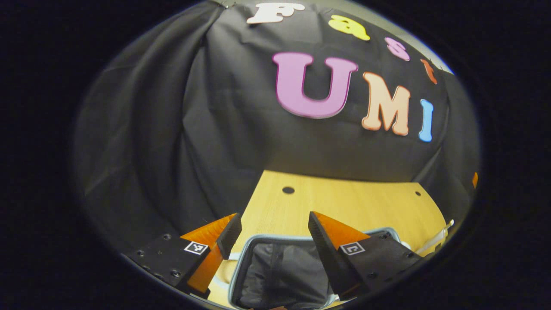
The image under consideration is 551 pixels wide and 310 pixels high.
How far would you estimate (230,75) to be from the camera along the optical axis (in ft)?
1.44

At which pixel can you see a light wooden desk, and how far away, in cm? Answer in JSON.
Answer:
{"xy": [344, 202], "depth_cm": 48.6}

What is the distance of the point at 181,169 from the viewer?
20.63 inches

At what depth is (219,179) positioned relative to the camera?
67.9 centimetres

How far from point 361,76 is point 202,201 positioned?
3.379ft

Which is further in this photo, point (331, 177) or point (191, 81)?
point (331, 177)

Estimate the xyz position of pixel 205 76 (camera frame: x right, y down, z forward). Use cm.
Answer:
(-30.0, -39.4, 43.8)

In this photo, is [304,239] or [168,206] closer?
[304,239]

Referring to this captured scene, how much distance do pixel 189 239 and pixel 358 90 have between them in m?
0.63

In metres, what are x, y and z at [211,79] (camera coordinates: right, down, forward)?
(-0.272, -0.378, 0.448)

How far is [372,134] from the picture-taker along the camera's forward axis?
48.9cm

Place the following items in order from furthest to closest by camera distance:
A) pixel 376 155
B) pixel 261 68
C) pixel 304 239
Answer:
pixel 376 155 > pixel 261 68 > pixel 304 239

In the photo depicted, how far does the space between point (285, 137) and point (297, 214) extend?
345mm

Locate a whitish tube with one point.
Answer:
[434,241]

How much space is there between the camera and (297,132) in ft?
1.78

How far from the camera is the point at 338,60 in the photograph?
34.3 cm

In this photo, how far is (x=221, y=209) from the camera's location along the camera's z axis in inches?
30.21

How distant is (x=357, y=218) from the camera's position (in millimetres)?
401

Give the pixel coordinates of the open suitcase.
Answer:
(279, 271)

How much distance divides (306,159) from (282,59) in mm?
490
